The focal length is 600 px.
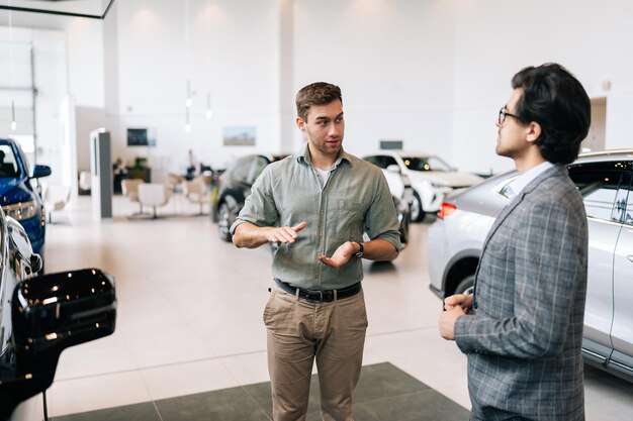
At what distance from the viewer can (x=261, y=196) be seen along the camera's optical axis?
249 centimetres

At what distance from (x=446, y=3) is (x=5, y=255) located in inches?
798

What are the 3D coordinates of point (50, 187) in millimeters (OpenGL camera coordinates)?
(-6957, 607, -15562)

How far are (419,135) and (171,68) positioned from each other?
947cm

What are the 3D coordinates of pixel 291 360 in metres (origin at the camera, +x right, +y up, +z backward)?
(-0.10, -0.61, -2.42)

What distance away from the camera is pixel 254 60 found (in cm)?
2155

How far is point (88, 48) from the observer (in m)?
22.0

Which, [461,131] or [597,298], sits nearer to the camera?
[597,298]

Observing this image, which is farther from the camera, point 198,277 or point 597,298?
point 198,277

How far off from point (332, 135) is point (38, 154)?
71.4ft

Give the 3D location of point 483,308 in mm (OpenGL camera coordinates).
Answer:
(433, -254, -1543)

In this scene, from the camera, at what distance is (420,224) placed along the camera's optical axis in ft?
40.6

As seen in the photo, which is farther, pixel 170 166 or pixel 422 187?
pixel 170 166

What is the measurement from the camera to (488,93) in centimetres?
1847

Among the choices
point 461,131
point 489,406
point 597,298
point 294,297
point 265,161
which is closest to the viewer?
point 489,406

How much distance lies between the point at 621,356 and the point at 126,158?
2112cm

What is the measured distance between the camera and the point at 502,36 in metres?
17.7

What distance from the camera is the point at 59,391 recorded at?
12.2 ft

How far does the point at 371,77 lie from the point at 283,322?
18939 mm

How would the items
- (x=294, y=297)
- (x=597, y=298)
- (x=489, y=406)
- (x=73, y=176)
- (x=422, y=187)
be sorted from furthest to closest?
(x=73, y=176), (x=422, y=187), (x=597, y=298), (x=294, y=297), (x=489, y=406)

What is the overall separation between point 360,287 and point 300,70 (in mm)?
19017

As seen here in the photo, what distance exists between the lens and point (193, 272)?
7520mm

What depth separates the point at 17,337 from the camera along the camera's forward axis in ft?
4.84
